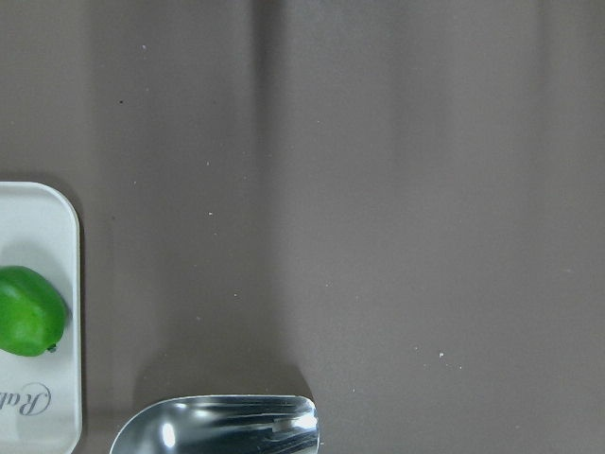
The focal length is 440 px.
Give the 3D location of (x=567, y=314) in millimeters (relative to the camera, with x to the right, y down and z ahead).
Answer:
(192, 65, 317)

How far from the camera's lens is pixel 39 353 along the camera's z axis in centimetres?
30.4

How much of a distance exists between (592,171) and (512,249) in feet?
0.251

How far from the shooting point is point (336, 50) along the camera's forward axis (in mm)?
309

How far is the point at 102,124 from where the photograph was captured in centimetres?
32.3

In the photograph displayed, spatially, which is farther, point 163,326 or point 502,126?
point 163,326

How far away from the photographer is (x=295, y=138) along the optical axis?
31.6cm

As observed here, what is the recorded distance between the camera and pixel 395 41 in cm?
30.7

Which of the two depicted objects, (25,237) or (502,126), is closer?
(502,126)

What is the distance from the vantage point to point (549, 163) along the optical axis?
12.13 inches

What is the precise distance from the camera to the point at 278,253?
324 millimetres

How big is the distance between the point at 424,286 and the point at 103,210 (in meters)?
0.246

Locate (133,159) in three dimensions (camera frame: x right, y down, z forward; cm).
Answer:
(-12.6, -4.9, 32.4)

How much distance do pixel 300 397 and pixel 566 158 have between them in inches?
10.13

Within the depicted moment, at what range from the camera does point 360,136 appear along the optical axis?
1.029ft

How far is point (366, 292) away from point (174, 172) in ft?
0.549

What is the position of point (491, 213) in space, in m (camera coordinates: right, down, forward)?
(0.134, -0.009, 0.313)

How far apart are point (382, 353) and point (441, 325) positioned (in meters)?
0.048

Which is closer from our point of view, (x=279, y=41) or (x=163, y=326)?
(x=279, y=41)

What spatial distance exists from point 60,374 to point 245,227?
0.185 metres

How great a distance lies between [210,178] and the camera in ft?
1.057
